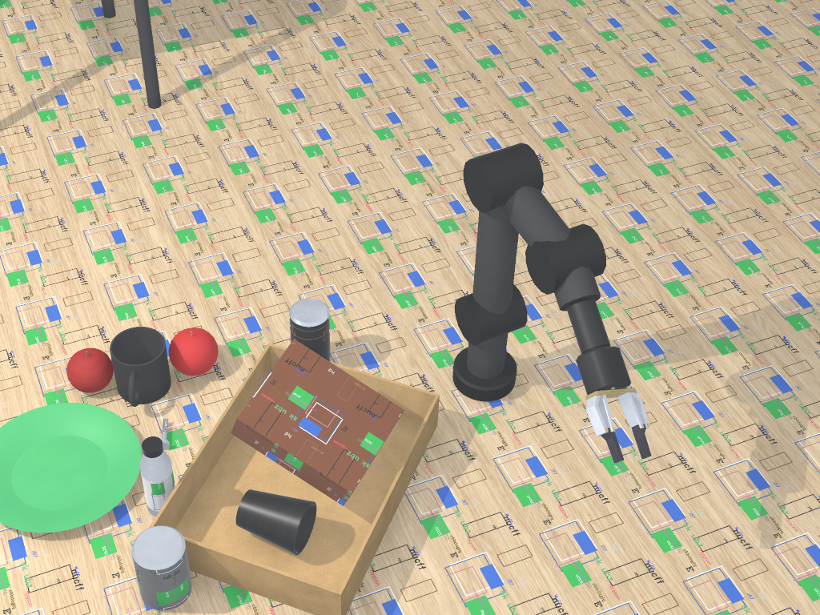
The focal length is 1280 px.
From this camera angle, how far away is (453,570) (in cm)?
188.6

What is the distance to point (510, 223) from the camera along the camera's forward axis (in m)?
1.888

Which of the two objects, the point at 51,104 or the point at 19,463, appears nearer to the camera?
the point at 19,463

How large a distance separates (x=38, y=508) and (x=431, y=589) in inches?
23.96

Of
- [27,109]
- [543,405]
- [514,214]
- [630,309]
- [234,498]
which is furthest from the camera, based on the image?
[27,109]

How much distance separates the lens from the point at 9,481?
1972mm

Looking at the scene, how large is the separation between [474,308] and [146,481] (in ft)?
1.855

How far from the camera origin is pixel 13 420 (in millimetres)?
2038

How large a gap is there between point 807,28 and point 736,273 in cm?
91.5

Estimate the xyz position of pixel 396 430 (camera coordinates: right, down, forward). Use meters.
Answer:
(-0.021, 0.199, 2.071)

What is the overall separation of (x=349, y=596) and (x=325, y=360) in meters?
0.356

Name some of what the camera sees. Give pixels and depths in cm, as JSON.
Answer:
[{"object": "box", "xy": [317, 422], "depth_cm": 188.9}, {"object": "mug", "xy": [143, 376], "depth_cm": 205.5}]

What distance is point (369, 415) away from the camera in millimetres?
1918

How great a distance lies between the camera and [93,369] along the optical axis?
2.069m

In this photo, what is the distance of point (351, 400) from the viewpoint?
1.921m

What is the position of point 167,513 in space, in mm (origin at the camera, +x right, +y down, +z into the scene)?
(-356, 303, 1875)

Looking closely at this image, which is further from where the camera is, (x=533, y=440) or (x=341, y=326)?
(x=341, y=326)

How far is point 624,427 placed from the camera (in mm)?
2095
